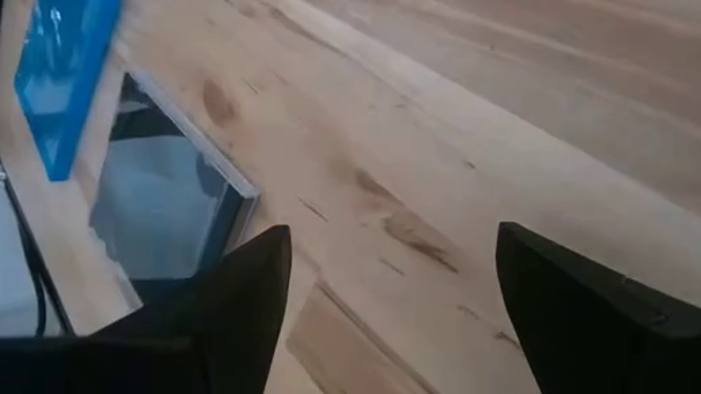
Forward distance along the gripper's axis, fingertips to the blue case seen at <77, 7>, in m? Approximately 0.24 metres.
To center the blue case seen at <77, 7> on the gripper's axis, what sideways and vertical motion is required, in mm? The gripper should go 213 millimetres to the left and 53 millimetres up.
